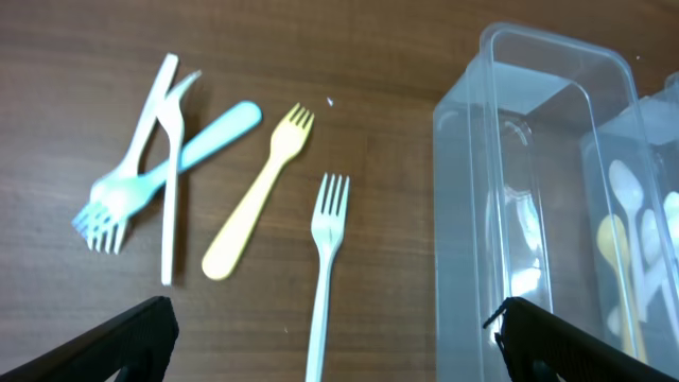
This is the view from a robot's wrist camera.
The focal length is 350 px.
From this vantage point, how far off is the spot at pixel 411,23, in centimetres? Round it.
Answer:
~36 centimetres
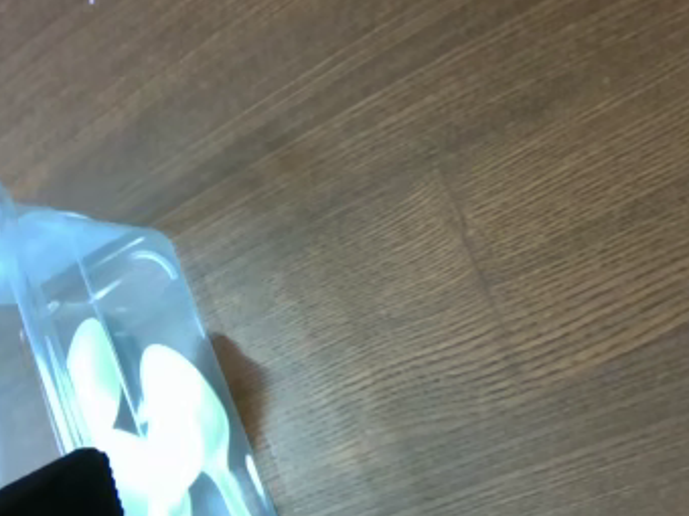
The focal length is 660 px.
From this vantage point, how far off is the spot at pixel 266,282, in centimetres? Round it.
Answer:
~32 centimetres
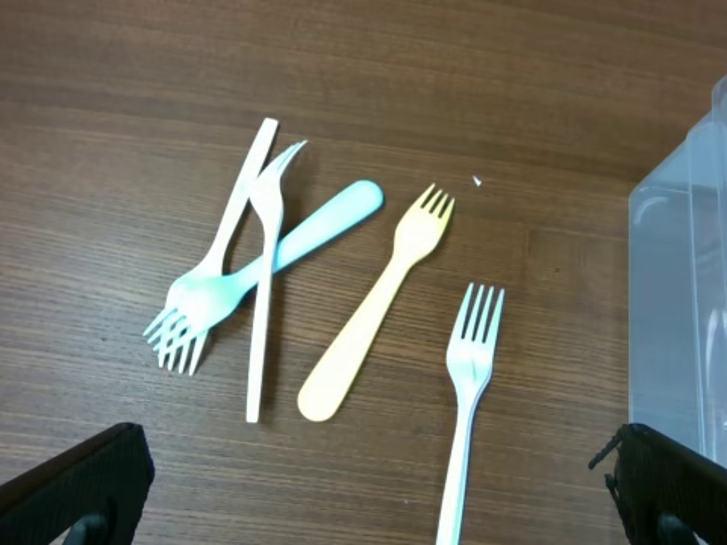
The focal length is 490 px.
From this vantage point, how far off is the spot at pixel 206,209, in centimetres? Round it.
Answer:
~30 centimetres
